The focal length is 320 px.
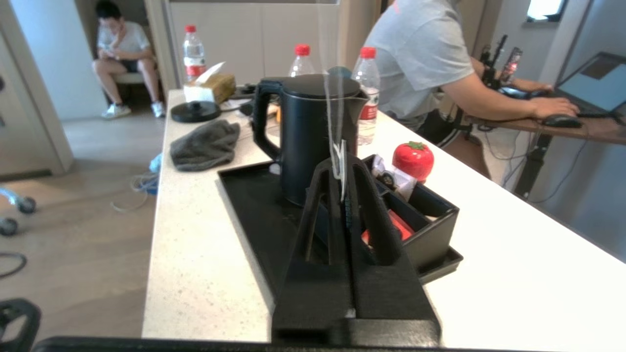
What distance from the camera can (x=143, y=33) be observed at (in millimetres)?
3117

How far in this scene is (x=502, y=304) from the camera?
14.16 inches

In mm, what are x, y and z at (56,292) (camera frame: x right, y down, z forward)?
(-1174, 532, 1427)

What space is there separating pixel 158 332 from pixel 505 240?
1.536 feet

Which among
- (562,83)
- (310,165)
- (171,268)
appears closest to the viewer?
(171,268)

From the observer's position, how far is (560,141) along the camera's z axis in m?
1.47

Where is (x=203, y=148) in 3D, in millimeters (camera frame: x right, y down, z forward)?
(-236, -59, 674)

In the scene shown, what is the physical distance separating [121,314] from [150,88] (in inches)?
104.12

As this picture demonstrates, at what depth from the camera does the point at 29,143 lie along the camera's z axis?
215.3cm

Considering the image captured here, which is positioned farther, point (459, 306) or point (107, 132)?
point (107, 132)

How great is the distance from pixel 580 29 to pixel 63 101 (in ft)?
13.38

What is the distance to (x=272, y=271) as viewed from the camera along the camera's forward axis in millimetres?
406

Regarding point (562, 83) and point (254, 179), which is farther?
point (562, 83)

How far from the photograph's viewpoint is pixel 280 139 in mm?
518

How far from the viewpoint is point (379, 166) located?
475 mm

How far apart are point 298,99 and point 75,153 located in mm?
3030

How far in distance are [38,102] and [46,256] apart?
113.9 centimetres

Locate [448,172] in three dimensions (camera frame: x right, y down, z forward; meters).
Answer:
(0.270, -0.008, 0.630)

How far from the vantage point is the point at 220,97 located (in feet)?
3.23

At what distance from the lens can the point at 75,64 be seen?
9.874 feet

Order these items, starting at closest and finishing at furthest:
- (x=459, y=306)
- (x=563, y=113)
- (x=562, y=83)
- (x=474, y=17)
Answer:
(x=459, y=306)
(x=563, y=113)
(x=562, y=83)
(x=474, y=17)

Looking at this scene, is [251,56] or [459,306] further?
[251,56]

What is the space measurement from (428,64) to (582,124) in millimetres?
550
